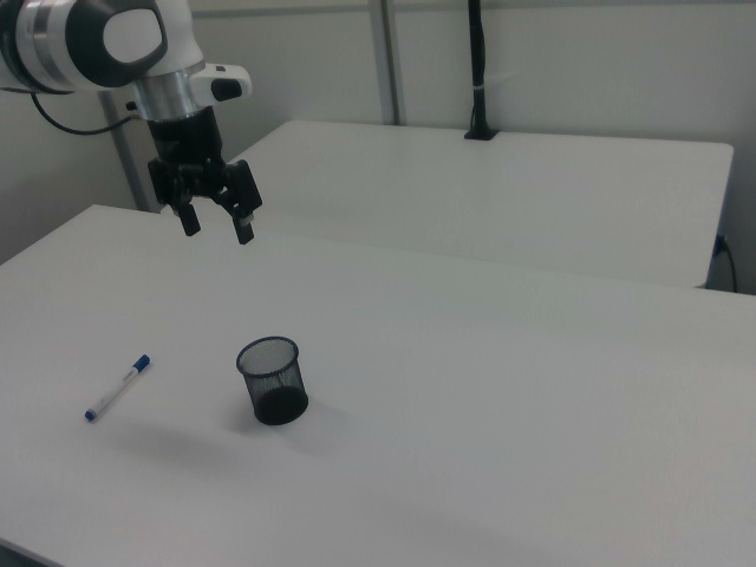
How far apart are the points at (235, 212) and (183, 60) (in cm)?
17.9
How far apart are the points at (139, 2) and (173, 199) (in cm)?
26.3
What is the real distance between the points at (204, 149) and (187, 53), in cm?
10.6
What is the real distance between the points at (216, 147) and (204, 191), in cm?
5.6
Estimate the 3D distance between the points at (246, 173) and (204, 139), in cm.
5.9
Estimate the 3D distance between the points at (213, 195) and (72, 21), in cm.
25.0
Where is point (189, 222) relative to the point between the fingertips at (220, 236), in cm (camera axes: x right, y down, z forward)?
-4.2, -1.9, 1.1
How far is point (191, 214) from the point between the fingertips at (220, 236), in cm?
5.1
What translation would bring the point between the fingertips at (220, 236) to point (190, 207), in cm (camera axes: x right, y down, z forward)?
-4.0, -3.9, 0.9
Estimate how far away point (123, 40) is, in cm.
68.4
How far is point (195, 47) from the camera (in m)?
0.79
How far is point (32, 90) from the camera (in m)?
0.74
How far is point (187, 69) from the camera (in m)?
0.77
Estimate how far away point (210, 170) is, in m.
0.84
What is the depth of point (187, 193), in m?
0.90
